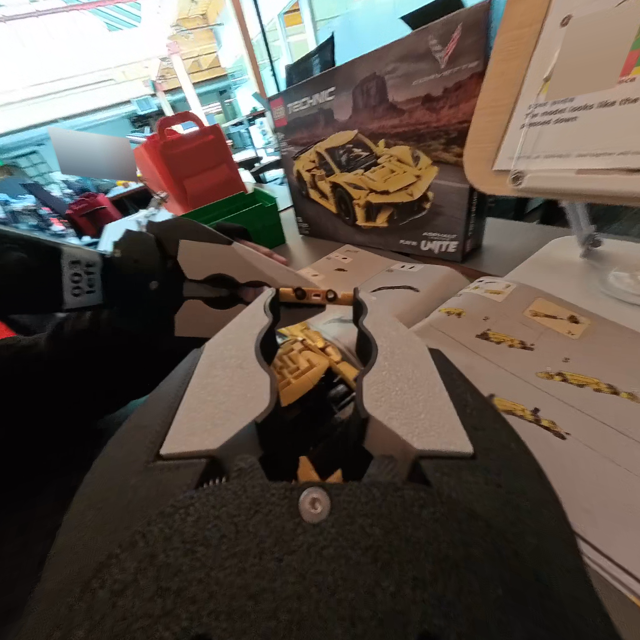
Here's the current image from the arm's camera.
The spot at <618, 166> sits 7.7 in from the camera.
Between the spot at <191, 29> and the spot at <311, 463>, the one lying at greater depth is the spot at <191, 29>.
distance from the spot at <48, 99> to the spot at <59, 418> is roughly 254.5 in
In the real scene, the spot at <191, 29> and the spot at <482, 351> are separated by 272.5 in, point to point.
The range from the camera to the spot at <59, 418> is 11.3 in.
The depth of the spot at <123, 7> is 160.6 in.
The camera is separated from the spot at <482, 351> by 10.2 in.
